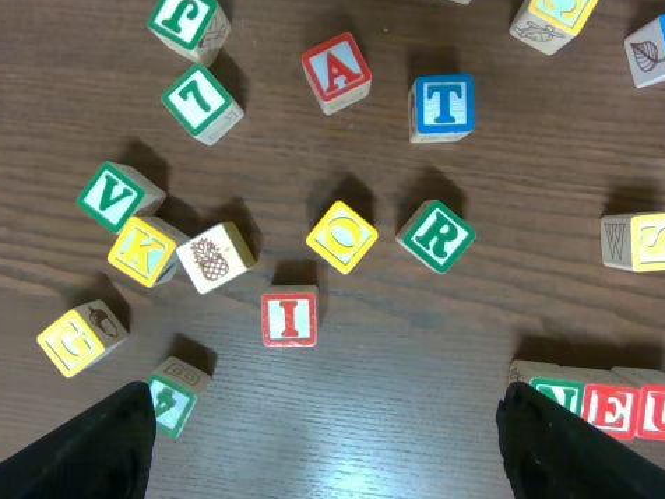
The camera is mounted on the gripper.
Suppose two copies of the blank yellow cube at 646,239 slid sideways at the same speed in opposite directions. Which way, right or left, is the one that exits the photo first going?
right
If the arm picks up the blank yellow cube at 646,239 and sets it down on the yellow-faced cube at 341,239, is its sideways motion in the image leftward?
yes
